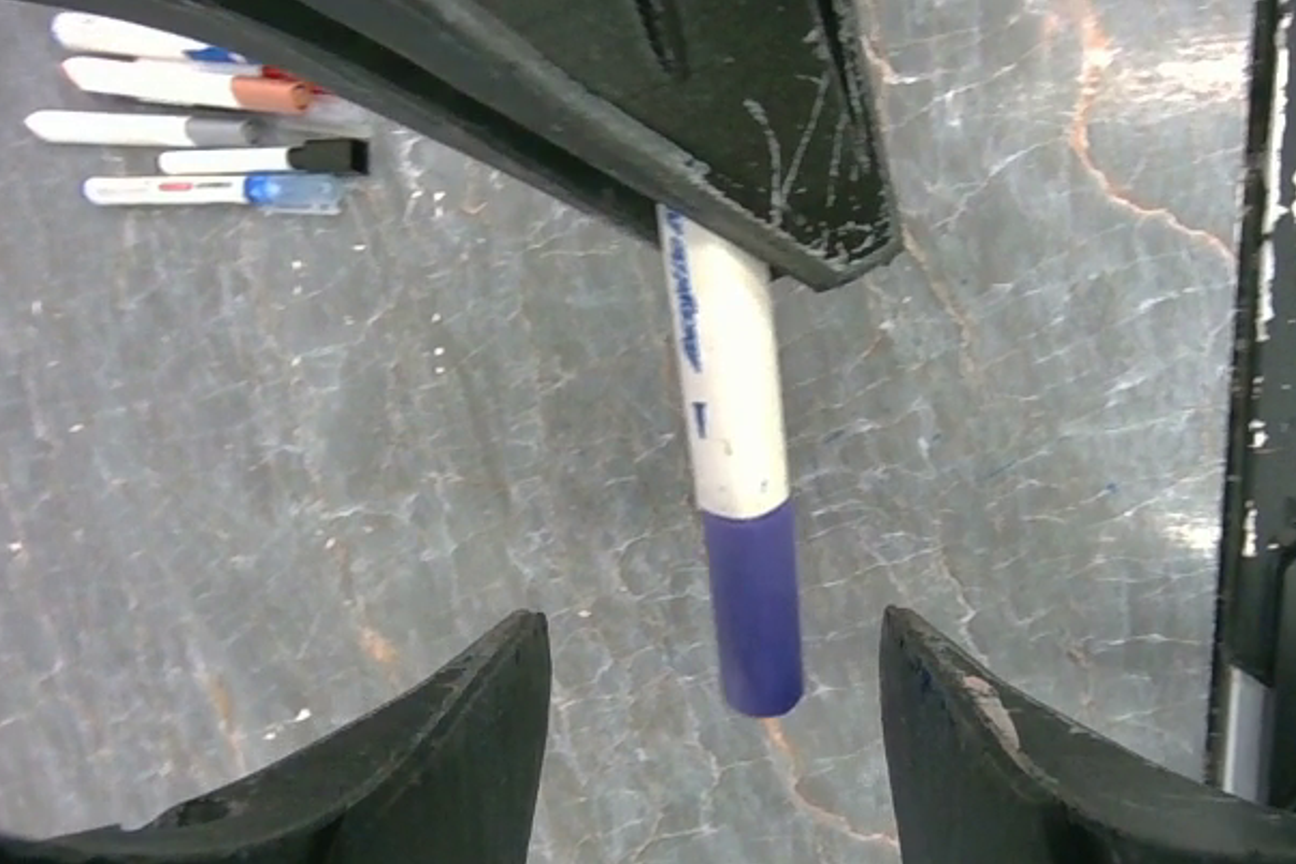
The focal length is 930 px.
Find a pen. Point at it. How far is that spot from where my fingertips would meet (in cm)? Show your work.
Where the fingertips would meet: pixel (711, 631), depth ≈ 14.9 cm
Pen: pixel (718, 280), depth ≈ 11.3 cm
Forward = object depth - fingertip depth = 11.3 - 14.9 = -3.6 cm
Right of the fingertips ≈ 0.1 cm
Down from the fingertips ≈ -4.7 cm
Total distance = √(forward² + right² + down²) = √((-3.6)² + 0.1² + (-4.7)²) = 5.9 cm
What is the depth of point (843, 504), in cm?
33.8
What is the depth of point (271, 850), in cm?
6.0
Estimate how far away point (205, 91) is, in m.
0.370
